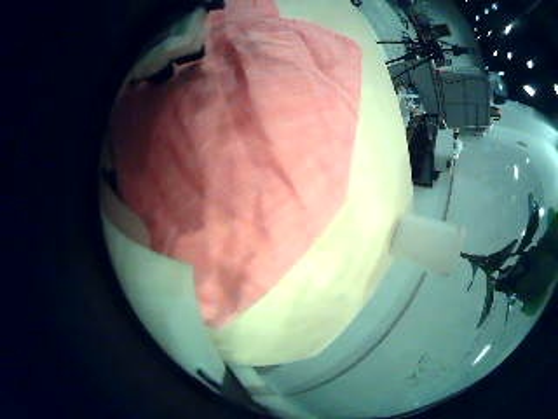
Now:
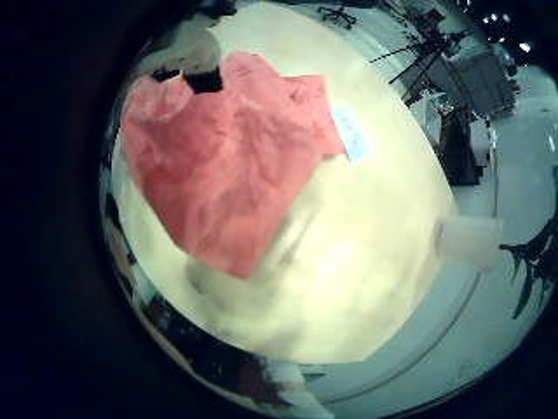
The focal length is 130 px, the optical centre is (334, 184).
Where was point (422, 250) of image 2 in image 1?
[378, 249]
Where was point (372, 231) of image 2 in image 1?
[324, 229]
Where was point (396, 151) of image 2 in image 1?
[373, 126]
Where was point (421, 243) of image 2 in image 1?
[377, 241]
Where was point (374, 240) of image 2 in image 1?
[326, 241]
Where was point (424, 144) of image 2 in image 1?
[401, 131]
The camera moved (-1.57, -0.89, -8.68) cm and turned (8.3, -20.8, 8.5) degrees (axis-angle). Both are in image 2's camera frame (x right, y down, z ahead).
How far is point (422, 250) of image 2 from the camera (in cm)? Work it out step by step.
Match in image 1: (378, 249)
Lens distortion: too large to triangulate
Depth ≈ 31.3 cm
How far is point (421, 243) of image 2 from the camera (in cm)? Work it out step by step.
Match in image 1: (377, 241)
Lens distortion: too large to triangulate
Depth ≈ 30.7 cm
